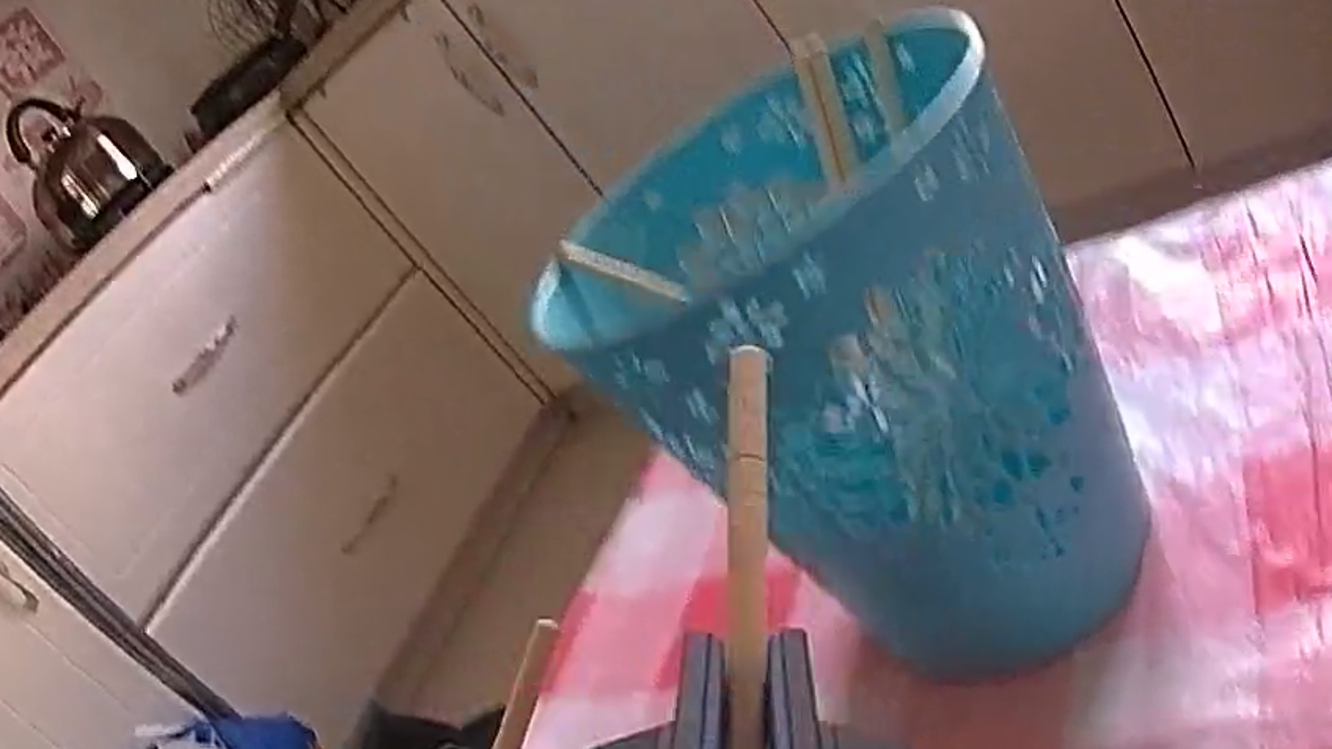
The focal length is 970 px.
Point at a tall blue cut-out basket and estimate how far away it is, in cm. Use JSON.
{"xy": [954, 478], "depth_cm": 22.4}
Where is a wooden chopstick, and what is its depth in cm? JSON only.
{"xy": [743, 478], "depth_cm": 14.3}
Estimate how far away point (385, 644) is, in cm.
131.6
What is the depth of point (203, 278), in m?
1.192
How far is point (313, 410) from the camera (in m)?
1.300
